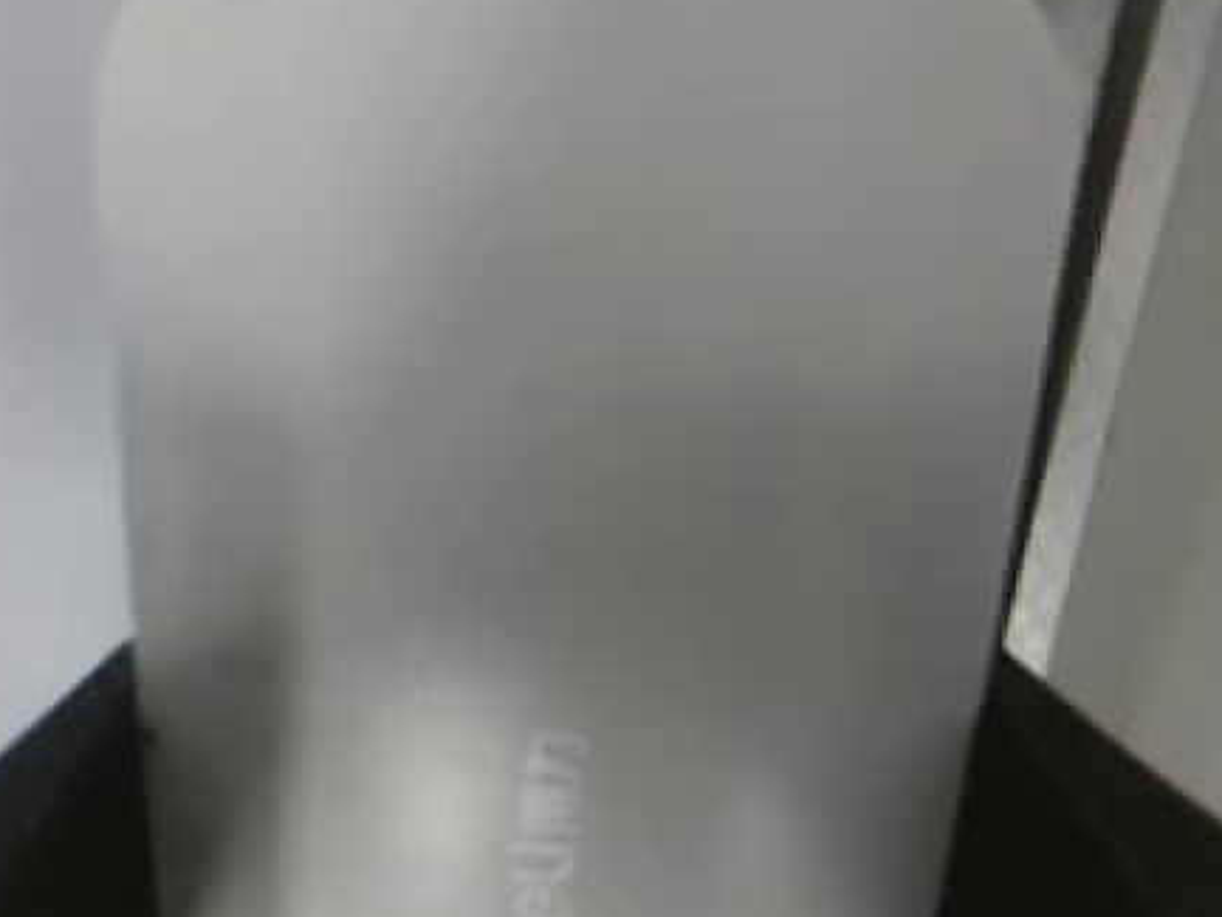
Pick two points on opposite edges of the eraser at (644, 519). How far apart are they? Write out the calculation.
Physical size ≈ 6.0 cm
Edge pixels: (131, 519), (1008, 519)
Apparent size = 1008 − 131 = 877 px
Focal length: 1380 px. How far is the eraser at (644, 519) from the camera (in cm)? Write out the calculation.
Distance from the camera = focal length × physical size / apparent size = 1380 × 6.0 / 877 = 9.4 cm
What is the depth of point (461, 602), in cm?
9.3
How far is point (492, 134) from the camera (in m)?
0.085
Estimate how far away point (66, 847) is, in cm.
8.7
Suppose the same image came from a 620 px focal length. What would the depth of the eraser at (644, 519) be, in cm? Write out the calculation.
Distance from the camera = focal length × physical size / apparent size = 620 × 6.0 / 877 = 4.2 cm
